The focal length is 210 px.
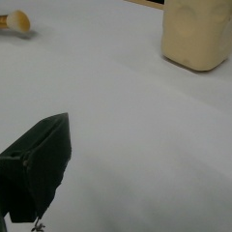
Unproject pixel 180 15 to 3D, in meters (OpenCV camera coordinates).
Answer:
(0.075, -0.117, 0.238)

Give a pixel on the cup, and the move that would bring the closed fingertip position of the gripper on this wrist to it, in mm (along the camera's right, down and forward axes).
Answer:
(202, 29), offset (79, -103, 115)

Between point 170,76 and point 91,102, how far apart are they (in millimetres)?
108

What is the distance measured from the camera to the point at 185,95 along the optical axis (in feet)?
0.780

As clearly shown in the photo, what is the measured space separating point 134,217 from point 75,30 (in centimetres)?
34.5

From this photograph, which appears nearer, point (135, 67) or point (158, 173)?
point (158, 173)

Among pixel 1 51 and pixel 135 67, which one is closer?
pixel 135 67

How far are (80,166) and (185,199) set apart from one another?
87 millimetres

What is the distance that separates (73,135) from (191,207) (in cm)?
11.9

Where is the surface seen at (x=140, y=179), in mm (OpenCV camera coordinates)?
(20, 50, 166)

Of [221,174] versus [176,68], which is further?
[176,68]

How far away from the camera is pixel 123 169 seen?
0.568 ft

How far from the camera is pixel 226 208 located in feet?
0.471

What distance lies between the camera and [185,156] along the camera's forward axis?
177 millimetres

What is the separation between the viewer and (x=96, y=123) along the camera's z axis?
214 millimetres

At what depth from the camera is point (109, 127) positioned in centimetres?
20.8

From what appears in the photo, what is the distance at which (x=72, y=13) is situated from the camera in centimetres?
46.2

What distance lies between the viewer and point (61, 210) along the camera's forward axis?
0.502 ft

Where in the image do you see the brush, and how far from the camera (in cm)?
(11, 20), 34.0 cm
